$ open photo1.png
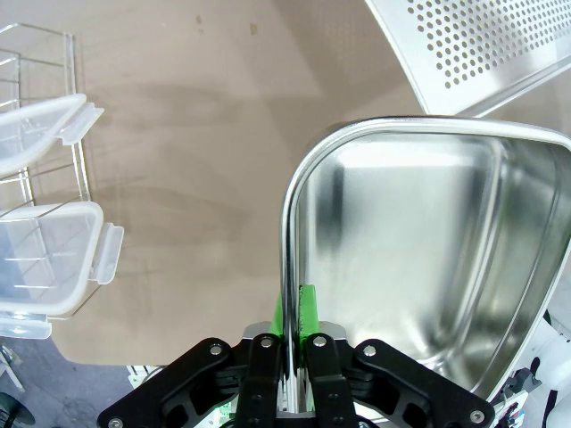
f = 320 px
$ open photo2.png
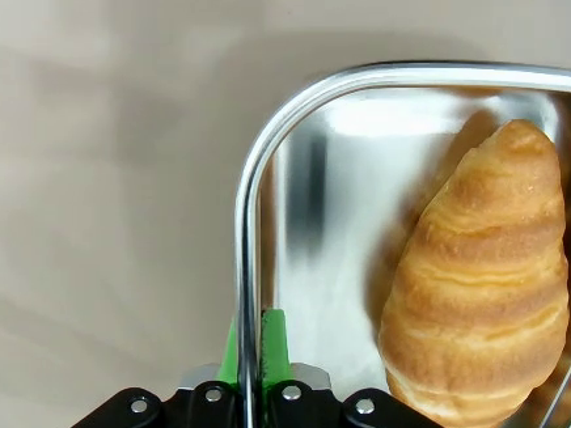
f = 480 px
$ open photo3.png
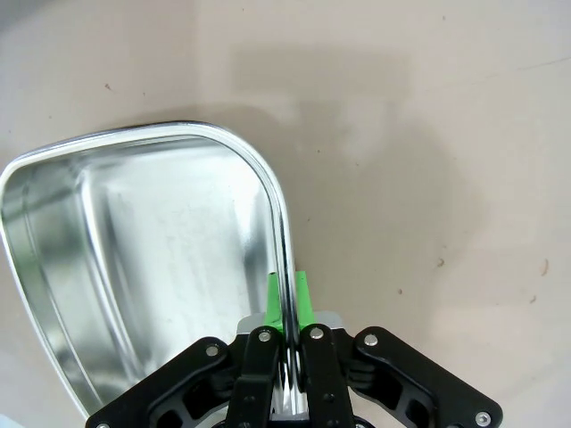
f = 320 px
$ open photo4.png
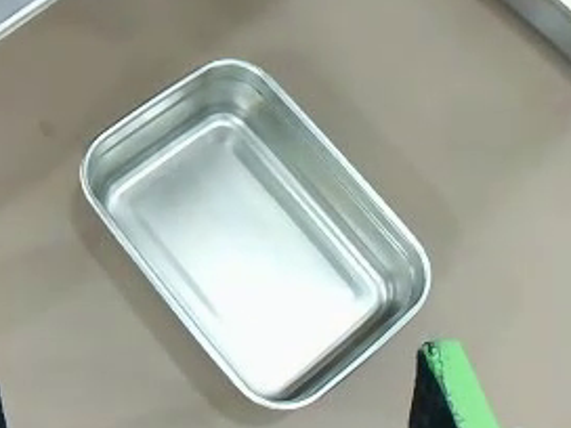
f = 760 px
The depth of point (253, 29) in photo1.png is 12 inches.
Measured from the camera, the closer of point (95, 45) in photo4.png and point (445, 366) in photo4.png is point (445, 366) in photo4.png.
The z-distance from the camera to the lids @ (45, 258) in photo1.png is 13 inches.
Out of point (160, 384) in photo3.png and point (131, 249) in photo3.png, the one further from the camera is point (131, 249) in photo3.png.
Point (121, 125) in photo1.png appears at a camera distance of 12 inches.
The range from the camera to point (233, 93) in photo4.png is 18 inches.
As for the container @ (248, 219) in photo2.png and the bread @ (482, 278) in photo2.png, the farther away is the bread.
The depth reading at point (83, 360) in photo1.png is 16 inches.
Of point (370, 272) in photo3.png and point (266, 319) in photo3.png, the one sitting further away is point (370, 272) in photo3.png.
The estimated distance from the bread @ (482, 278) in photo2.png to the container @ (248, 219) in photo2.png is 4 inches.
